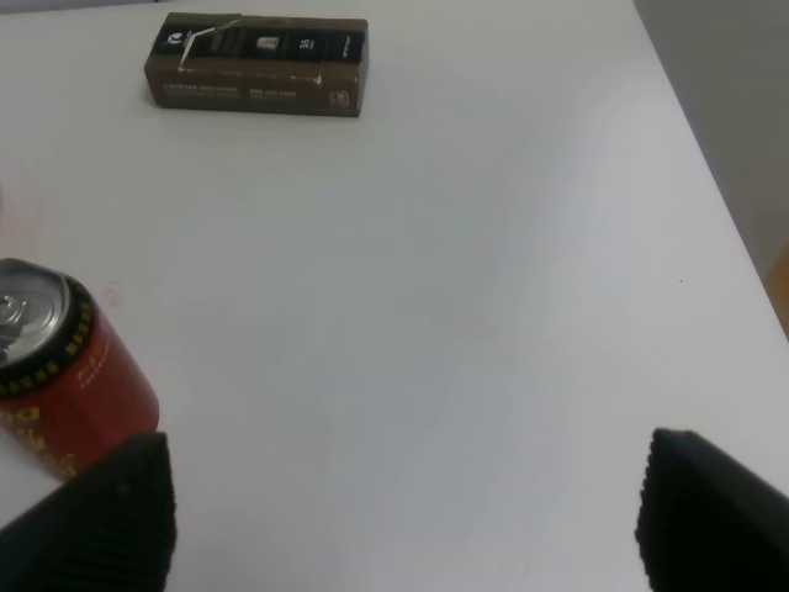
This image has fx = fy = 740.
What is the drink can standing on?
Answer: The can is standing on the table.
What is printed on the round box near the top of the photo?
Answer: The box is rectangular, not round.
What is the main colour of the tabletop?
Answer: White or pale grey
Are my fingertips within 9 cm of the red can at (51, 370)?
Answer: Nope.
